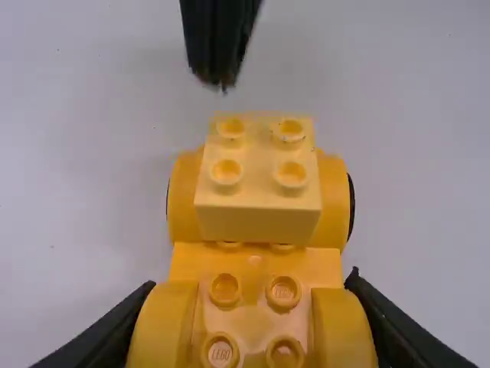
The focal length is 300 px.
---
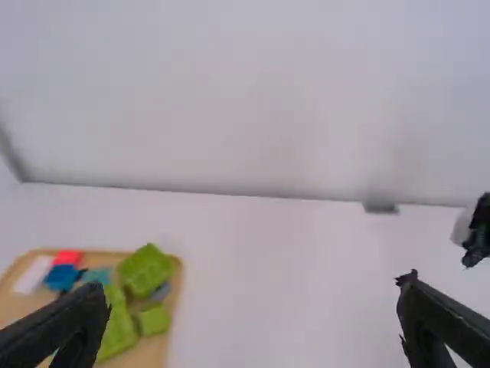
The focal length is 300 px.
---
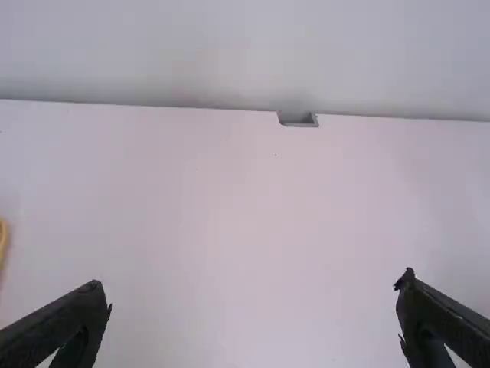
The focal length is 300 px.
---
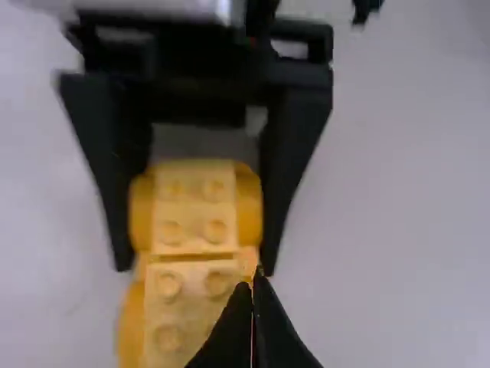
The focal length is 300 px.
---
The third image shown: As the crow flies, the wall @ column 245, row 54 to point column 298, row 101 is 12.7 cm.
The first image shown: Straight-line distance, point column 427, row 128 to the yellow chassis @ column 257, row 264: 11.8 cm.
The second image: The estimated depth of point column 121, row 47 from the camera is 47.1 cm.
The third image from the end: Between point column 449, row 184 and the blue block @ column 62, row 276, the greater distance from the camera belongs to point column 449, row 184.
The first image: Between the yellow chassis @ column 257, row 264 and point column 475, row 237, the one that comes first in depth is the yellow chassis @ column 257, row 264.
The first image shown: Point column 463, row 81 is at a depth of 16.9 cm.
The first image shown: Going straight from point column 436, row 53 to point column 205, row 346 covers 20.7 cm.
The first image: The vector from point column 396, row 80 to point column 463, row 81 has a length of 3.8 cm.
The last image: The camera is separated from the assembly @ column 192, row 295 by 10.7 cm.
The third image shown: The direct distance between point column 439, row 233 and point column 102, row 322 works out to 44.1 cm.
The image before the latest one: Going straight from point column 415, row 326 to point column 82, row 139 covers 40.1 cm.
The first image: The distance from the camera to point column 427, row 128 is 14.8 cm.
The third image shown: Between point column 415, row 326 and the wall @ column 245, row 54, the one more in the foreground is point column 415, row 326.
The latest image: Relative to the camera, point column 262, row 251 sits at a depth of 13.1 cm.
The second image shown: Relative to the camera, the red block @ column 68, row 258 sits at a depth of 45.9 cm.
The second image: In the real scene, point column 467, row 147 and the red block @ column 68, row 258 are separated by 70.9 cm, point to point.
